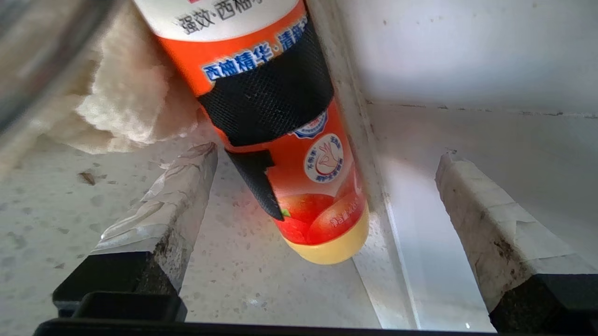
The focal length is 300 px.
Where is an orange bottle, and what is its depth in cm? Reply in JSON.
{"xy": [241, 45], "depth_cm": 9.4}
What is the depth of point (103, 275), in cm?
7.0
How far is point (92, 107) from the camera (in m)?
0.090
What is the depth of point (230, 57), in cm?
9.5
